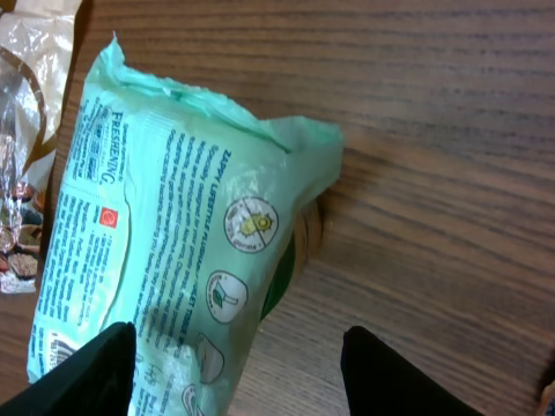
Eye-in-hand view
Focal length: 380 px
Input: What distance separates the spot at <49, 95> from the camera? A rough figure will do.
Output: That's 22 cm.
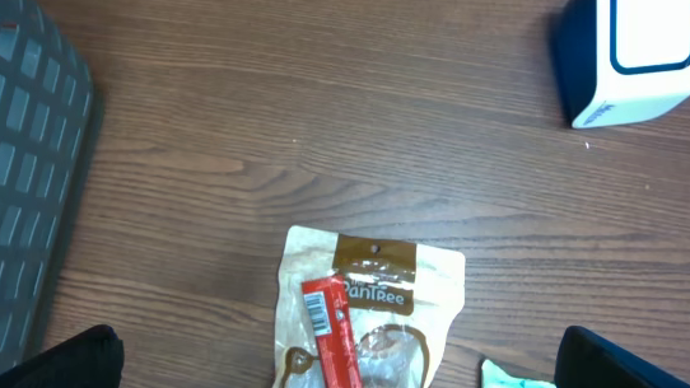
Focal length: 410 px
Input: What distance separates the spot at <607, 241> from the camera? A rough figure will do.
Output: That's 37 cm.
